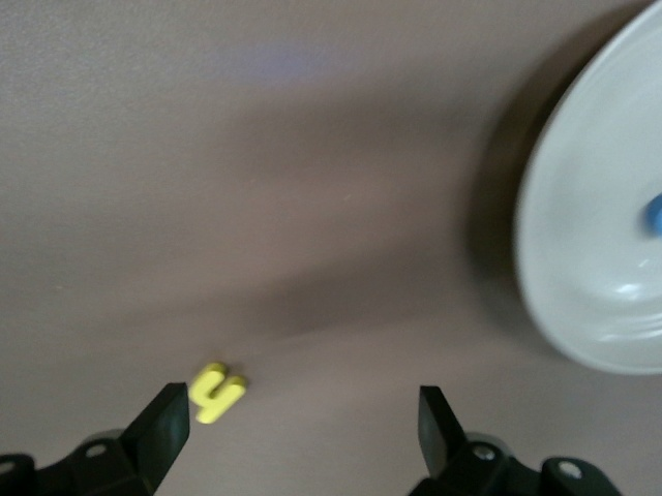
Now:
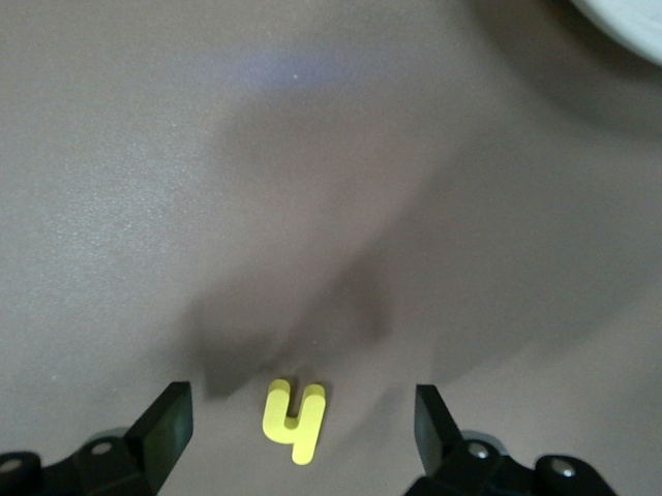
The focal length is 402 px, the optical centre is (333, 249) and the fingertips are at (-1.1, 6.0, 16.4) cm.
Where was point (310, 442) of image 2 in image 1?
[220, 410]
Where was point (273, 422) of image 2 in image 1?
[199, 390]
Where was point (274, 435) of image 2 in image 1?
[198, 397]
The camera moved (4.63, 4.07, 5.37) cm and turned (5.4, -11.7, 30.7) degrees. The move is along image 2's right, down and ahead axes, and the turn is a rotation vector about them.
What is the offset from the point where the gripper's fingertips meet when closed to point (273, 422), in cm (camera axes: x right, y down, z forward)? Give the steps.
Same point in image 1: (199, 390)
Lens distortion: small
With the camera's turn undone = (199, 390) rotated by (-5.4, 11.7, -30.7) degrees = (379, 457)
Shift in x = 379 - 273 = 106 px
Pixels from centre = 379 - 333 = 46 px
Depth = (focal length · move right - pixels from centre · move ahead) / shift = (402 · 4.63 - 46 · 5.37) / 106 = (1861.26 - 247.02) / 106 = 1614.24 / 106 = 15.2 cm
Right of the camera = (x - centre x) · depth / focal length = (273 - 333) · 15.2 / 402 = -2.3 cm
Down from the camera = (y - centre y) · depth / focal length = (422 - 249) · 15.2 / 402 = 6.5 cm
Offset = (right, down, depth) - fingertips = (-2.3, 6.5, 15.2) - (-1.1, 6.0, 16.4) = (-1.2, 0.5, -1.2) cm
Between the fingers? yes
